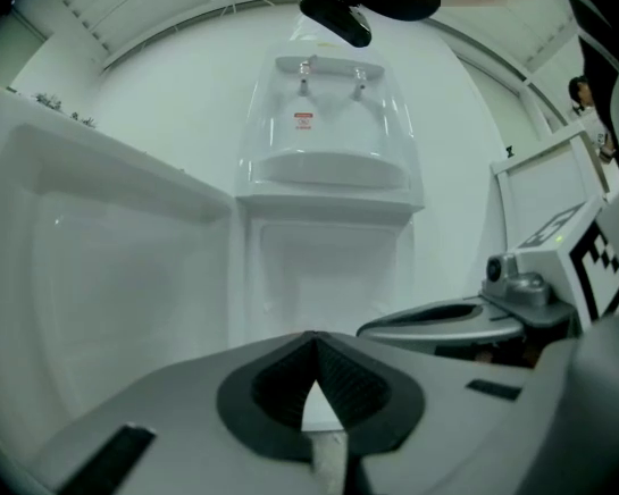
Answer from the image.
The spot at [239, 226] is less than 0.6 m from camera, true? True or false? True
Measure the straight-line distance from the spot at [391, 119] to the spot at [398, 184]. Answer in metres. 0.166 m
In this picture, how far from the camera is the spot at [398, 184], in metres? 0.230 m
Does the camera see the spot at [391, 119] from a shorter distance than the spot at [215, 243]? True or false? False
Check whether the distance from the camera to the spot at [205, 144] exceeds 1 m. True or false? False
